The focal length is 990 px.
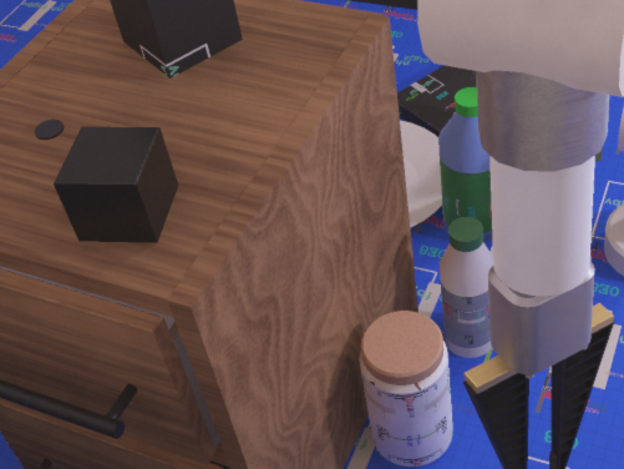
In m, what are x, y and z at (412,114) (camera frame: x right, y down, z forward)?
(0.120, -0.143, 1.167)

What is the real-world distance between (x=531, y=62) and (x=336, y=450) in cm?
54.6

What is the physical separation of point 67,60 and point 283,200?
22.5 centimetres

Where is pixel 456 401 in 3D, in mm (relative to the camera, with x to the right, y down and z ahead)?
(133, 153, 906)

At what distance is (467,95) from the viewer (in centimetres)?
93.8

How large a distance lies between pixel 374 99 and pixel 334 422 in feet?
0.897

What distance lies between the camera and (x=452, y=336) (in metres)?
0.924

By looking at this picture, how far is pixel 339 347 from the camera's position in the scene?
797 mm

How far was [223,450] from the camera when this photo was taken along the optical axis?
691mm

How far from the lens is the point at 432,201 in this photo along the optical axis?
1.069 metres

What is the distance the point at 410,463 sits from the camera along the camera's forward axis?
2.808 ft

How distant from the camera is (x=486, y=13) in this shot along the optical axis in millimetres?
362

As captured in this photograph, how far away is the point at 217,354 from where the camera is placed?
605mm
